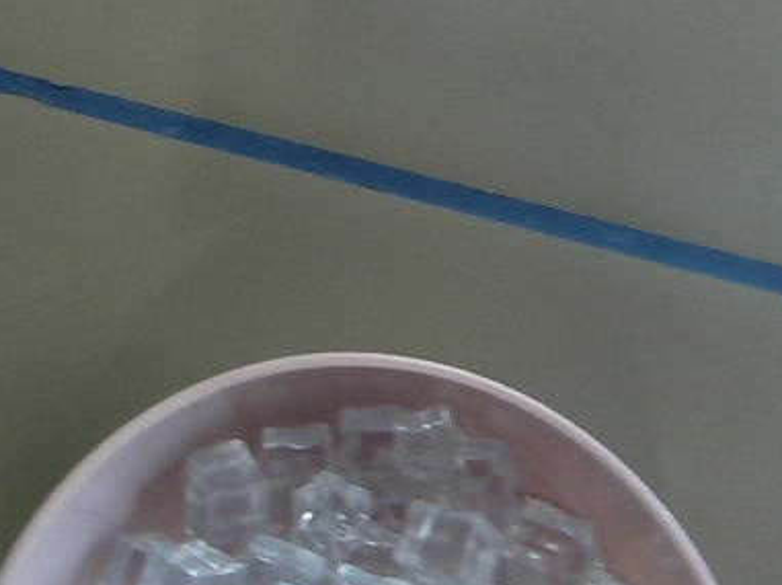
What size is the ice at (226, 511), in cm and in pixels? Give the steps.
True span ≈ 3.1 cm
Edges: (226, 442), (226, 551)
Span in pixels = 551 − 442 = 109 px
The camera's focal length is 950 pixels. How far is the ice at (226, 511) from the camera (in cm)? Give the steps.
Distance from the camera = focal length × true span ÷ span in pixels = 950 × 3.1 ÷ 109 = 27.0 cm
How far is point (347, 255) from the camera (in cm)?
33.7
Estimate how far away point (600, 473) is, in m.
0.272
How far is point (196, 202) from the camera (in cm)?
34.0
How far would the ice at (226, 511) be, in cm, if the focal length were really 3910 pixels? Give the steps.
Distance from the camera = focal length × true span ÷ span in pixels = 3910 × 3.1 ÷ 109 = 111.2 cm
